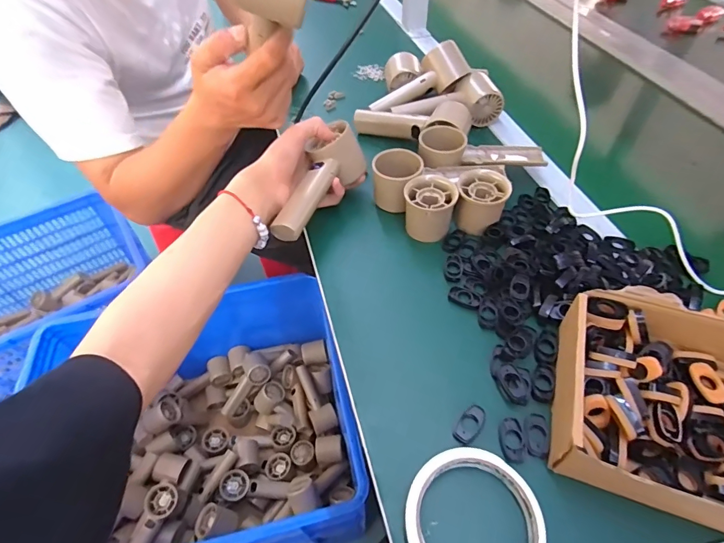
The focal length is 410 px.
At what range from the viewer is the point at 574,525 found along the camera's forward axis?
29.3cm

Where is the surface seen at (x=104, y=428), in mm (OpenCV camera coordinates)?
(-138, 84, 225)

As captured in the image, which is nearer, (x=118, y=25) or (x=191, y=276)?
(x=191, y=276)

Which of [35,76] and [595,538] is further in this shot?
[35,76]

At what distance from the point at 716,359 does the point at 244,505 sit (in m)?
0.862

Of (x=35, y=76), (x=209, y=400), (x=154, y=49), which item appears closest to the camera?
(x=35, y=76)

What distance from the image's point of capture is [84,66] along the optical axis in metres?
0.501

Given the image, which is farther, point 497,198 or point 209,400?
point 209,400

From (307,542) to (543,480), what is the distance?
0.722m

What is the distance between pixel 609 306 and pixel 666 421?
0.093 m

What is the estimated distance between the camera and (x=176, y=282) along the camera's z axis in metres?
0.328

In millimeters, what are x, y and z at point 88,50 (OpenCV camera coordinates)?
(-329, -267, 506)

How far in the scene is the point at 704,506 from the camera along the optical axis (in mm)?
242

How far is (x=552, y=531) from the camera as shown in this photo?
11.50 inches

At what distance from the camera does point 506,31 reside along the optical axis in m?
2.172

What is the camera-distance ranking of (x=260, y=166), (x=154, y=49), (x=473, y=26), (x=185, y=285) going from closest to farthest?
(x=185, y=285)
(x=260, y=166)
(x=154, y=49)
(x=473, y=26)

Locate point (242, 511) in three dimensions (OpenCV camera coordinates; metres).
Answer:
(-0.247, 0.497, 0.862)

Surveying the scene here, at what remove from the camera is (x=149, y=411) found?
88.7 centimetres

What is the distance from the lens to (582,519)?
0.295 meters

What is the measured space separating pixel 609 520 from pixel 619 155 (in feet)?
4.089

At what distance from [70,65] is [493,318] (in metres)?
0.555

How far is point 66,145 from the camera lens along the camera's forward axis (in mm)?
541

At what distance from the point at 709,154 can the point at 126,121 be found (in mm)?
1350
